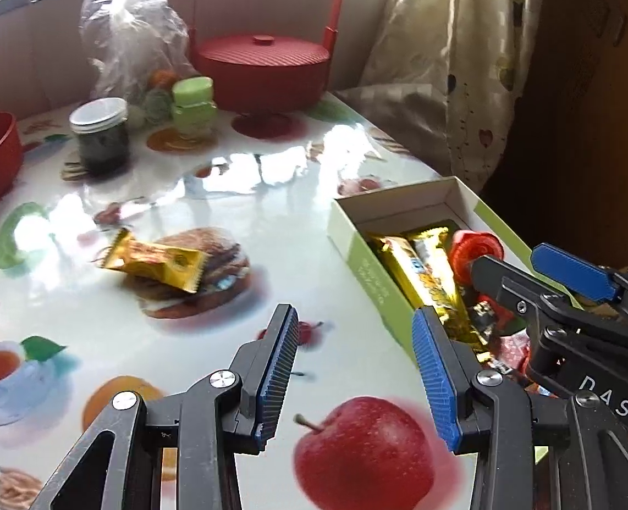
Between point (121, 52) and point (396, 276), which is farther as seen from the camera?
point (121, 52)

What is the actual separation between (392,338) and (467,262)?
89 mm

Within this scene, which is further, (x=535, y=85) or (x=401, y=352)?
(x=535, y=85)

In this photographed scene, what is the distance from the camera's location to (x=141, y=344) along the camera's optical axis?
20.2 centimetres

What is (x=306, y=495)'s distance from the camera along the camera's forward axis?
0.155 metres

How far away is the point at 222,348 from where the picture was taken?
0.693 feet

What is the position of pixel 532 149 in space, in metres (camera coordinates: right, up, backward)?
(0.620, 0.297, -0.786)

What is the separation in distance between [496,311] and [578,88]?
0.816m

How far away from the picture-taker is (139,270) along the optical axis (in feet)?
0.753

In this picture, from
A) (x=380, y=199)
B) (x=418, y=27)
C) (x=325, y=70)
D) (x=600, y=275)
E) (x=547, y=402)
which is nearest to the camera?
(x=547, y=402)

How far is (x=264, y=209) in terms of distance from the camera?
305mm

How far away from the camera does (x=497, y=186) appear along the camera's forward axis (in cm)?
88.6

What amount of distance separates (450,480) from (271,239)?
22.5 centimetres

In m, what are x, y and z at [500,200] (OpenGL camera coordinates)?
(0.562, 0.160, -0.905)

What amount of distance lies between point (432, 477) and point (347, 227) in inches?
7.34

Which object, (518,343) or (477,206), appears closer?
(518,343)

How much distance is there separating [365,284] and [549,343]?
0.555 ft

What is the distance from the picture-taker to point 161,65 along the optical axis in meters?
0.366

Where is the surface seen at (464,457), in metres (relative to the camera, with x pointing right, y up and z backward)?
(0.091, -0.133, -0.173)

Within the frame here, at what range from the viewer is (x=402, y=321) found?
8.56 inches

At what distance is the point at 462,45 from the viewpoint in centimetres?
54.4

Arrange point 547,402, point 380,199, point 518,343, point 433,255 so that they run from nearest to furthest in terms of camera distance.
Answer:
point 547,402
point 518,343
point 433,255
point 380,199

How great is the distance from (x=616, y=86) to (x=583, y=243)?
469 millimetres
